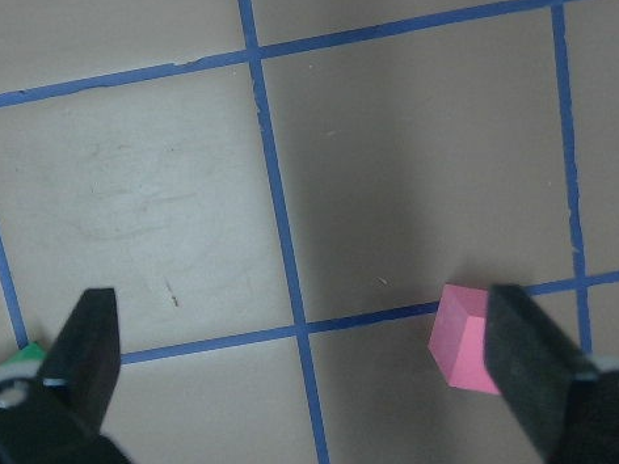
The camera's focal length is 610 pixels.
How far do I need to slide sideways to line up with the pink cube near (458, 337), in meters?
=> right by 0.134 m
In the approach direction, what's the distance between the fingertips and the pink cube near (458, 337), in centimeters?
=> 27.8 cm
